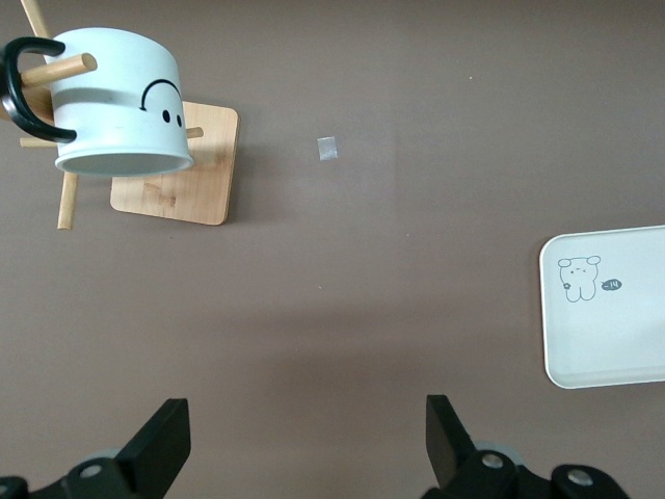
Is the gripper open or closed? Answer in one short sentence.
The gripper is open.
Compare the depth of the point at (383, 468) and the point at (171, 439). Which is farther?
the point at (383, 468)
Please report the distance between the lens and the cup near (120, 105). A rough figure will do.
0.27 meters
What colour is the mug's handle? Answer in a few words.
Black.
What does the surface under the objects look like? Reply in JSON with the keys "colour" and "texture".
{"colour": "greyish brown", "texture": "smooth"}
